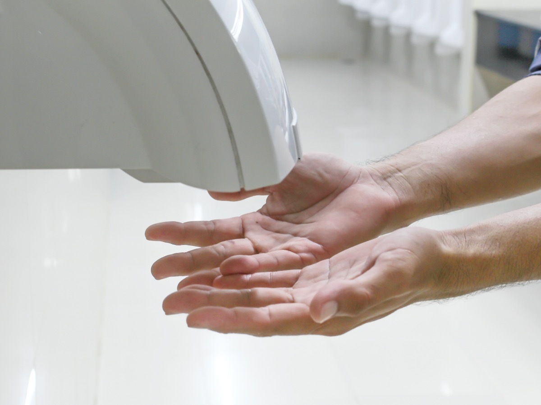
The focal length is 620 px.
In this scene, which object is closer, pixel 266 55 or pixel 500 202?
pixel 266 55

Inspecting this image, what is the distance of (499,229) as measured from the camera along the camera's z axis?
728 mm

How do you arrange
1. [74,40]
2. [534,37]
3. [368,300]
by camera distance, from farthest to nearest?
[534,37]
[368,300]
[74,40]

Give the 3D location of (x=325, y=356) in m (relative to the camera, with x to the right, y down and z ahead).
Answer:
(0.11, 0.31, 1.25)

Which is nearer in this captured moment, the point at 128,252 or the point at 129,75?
the point at 129,75

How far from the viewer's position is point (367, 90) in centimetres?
331

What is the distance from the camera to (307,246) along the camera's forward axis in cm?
70

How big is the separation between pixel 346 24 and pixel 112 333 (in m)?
3.33

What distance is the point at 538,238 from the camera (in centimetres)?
73

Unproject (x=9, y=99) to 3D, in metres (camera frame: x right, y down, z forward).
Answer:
(-0.14, -0.05, 0.33)

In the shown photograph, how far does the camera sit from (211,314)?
0.48m

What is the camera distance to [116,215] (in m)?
1.87

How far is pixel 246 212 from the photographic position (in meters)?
1.88

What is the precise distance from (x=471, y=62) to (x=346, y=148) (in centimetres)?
60

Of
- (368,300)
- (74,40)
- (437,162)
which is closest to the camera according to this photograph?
(74,40)

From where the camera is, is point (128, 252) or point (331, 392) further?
point (128, 252)

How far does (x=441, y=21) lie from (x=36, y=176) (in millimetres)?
2444

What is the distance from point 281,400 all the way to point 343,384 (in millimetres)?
127

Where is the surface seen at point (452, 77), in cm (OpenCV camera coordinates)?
(93, -63, 314)

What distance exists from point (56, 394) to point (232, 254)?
1.14 ft

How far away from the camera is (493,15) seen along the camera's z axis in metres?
2.22

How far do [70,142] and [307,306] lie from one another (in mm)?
252

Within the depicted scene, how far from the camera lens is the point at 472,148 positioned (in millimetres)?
899
